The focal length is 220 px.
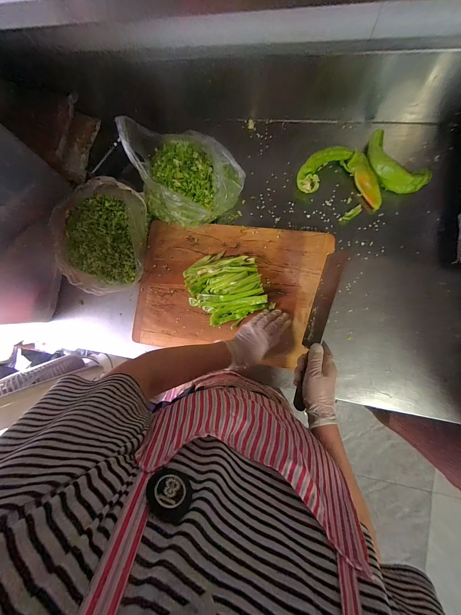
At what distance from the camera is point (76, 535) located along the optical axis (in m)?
0.130

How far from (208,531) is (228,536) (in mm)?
17

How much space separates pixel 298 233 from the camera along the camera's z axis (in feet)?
1.802

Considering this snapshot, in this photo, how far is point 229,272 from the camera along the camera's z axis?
52.5cm

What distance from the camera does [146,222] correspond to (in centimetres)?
59.3

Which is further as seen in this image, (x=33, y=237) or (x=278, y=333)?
(x=33, y=237)

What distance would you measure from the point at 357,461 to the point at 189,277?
136.9 cm

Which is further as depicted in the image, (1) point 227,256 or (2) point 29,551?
(1) point 227,256

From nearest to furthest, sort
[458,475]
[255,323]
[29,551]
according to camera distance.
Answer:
[29,551], [255,323], [458,475]

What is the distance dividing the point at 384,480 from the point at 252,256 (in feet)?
4.685

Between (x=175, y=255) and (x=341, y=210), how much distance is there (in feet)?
1.495

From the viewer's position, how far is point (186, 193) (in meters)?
0.545

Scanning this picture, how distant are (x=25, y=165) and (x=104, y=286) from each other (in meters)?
0.331

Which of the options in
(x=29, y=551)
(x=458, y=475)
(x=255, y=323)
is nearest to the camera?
(x=29, y=551)

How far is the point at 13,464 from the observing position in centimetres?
15.3

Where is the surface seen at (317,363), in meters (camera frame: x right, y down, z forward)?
(0.157, 0.101, 0.394)

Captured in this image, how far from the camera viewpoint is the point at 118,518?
145 mm

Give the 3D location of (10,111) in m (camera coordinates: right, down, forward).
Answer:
(-0.489, -0.435, 0.484)

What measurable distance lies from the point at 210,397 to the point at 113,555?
0.294m

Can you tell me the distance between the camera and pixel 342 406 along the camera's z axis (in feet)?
3.916

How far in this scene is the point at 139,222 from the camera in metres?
0.581

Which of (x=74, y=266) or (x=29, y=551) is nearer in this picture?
(x=29, y=551)

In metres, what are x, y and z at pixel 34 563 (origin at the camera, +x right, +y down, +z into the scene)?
(-0.103, 0.135, 0.115)
